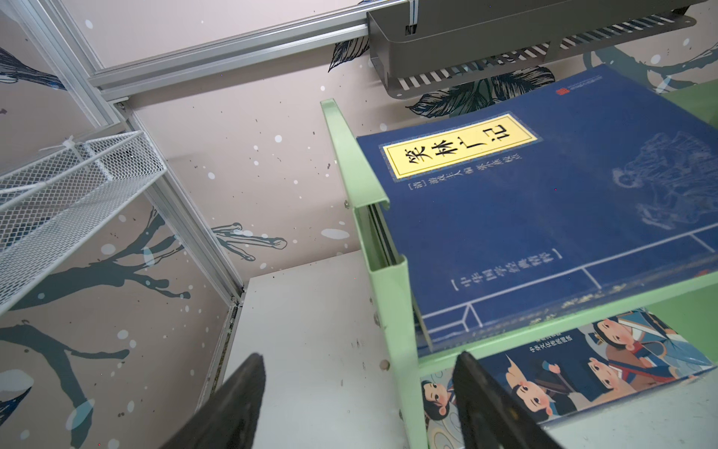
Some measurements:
Measured along the approach axis, the fingertips are short of the cartoon-cover book at 621,362 by 75mm.
To grasp the cartoon-cover book at 621,362, the jaws have to slide right.
